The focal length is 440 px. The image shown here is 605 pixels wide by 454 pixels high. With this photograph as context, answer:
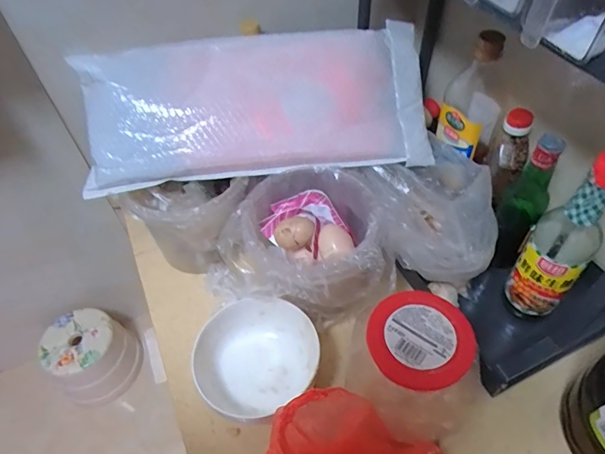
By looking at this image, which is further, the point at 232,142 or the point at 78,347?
the point at 78,347

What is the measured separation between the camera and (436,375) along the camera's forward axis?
15.80 inches

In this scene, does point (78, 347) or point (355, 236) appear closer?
point (355, 236)

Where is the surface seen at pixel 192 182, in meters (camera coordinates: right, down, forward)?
(-0.147, -0.059, 0.590)

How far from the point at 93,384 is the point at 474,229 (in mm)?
1261

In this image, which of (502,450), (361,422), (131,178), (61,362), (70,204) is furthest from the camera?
(61,362)

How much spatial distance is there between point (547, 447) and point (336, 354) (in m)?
0.26

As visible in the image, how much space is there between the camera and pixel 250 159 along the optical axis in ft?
1.89

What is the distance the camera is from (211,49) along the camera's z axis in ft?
1.95

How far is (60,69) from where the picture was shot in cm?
58.0

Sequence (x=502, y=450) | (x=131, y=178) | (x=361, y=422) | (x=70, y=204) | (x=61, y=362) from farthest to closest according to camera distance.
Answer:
1. (x=61, y=362)
2. (x=70, y=204)
3. (x=131, y=178)
4. (x=502, y=450)
5. (x=361, y=422)

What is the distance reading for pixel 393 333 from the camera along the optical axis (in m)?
0.43

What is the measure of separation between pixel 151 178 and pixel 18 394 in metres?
1.22

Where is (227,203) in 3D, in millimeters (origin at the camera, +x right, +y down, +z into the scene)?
(-99, -31, 576)

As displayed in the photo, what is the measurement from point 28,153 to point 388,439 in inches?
34.76

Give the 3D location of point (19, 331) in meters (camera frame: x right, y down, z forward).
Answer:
(-0.822, 0.303, 1.283)

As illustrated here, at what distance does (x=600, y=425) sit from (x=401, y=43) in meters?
0.52

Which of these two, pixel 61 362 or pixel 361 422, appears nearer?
pixel 361 422

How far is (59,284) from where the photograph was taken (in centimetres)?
119.5

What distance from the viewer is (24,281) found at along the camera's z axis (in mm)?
1151

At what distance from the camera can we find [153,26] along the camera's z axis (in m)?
0.68

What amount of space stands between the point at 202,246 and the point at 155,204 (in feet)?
0.30

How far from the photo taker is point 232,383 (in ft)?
1.81
